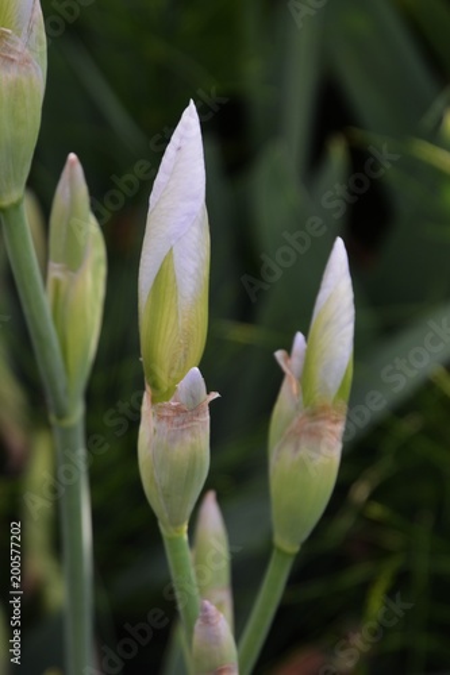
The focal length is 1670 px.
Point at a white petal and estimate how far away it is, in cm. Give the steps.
Position in the image: (175, 201)
Edge pixels: (139, 309), (191, 101)
Span in the image = √((191 − 139)² + (309 − 101)²) = 214 px
Physical span ≈ 5.3 cm
Distance = focal length × physical span / span in the image = 1670 × 5.3 / 214 = 41.4 cm
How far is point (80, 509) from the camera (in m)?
0.497
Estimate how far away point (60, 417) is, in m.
0.496
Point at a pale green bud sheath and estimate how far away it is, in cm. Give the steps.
Position in the image: (312, 409)
Edge pixels: (285, 550), (342, 242)
Span in the image = √((342 − 285)² + (550 − 242)²) = 313 px
Physical span ≈ 8.6 cm
Distance = focal length × physical span / span in the image = 1670 × 8.6 / 313 = 45.9 cm
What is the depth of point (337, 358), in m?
0.442
